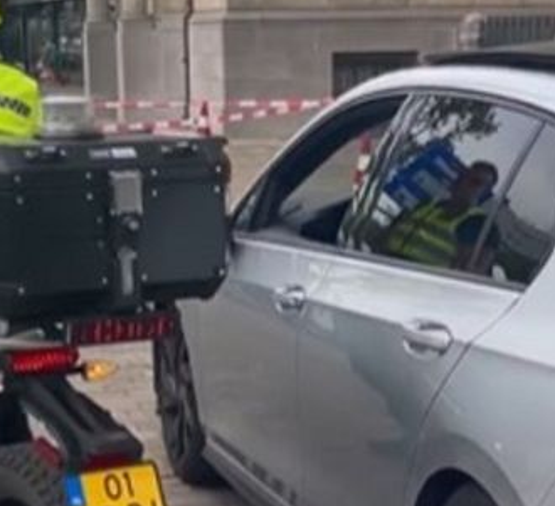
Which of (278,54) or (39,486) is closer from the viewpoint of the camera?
(39,486)

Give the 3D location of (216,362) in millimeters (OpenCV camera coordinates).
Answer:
(-214, 380, 6006)

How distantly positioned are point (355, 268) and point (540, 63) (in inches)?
33.6

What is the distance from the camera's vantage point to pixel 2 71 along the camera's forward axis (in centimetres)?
486

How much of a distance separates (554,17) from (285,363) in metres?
25.3

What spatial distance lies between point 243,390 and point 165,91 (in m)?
26.1

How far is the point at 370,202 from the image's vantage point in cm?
498

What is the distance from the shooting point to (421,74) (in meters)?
4.95

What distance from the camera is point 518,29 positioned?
96.0 ft

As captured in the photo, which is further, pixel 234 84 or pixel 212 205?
pixel 234 84

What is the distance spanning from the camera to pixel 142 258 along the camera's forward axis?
422 centimetres

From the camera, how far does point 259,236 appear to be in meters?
5.75

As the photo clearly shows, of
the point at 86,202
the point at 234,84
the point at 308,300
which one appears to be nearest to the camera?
the point at 86,202

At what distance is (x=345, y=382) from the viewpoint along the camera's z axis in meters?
4.72

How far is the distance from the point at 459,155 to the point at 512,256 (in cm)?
52

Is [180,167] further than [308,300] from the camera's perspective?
No

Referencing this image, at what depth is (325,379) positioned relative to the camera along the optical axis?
16.0 ft

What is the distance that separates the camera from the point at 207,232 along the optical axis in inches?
170

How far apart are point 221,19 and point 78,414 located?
24296mm

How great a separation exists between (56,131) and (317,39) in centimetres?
2428

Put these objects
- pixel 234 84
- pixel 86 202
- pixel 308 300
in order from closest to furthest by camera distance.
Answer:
pixel 86 202 < pixel 308 300 < pixel 234 84

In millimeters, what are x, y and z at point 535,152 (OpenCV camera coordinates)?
(616, -241, 4134)

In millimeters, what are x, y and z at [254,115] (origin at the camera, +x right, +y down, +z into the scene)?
(-316, -1925, 24338)
